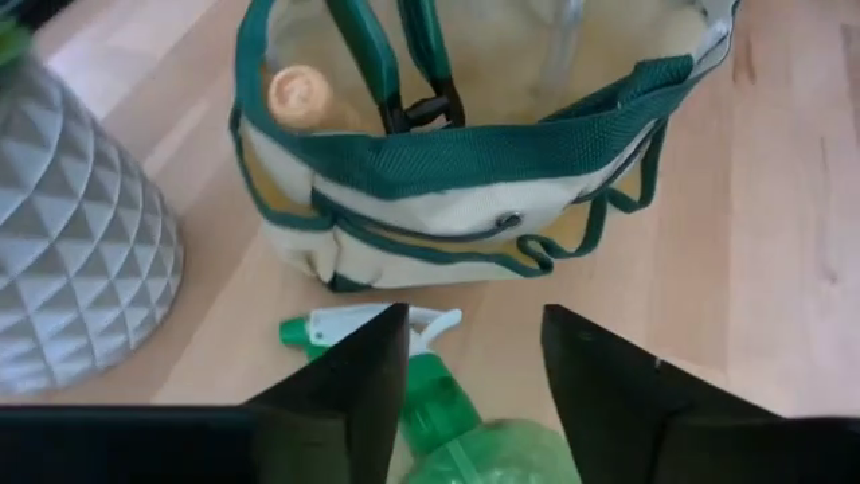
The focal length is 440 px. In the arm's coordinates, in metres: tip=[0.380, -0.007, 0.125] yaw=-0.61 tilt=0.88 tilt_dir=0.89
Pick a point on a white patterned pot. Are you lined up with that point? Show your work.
White patterned pot: pixel (67, 256)
Where the gripper would land if lowered vertically: (435, 403)
Gap right in the image: about -0.147 m
Gap up in the image: about 0.041 m
Image right, in the arm's axes = (cos(yaw), sin(yaw)) = (cos(-0.61), sin(-0.61)) = (0.820, -0.573)
Image up, in the arm's axes = (-sin(yaw), cos(yaw)) = (0.573, 0.820)
Move = gap right * image right + gap up * image up = -0.147 * (0.820, -0.573) + 0.041 * (0.573, 0.820) = (-0.097, 0.118) m
Goal = tip + move = (0.380, -0.007) + (-0.097, 0.118) = (0.283, 0.111) m
Length of the move = sqrt((-0.097)^2 + 0.118^2) = 0.153 m
Lined up (within 0.02 m)? 0.153 >= 0.02, so no
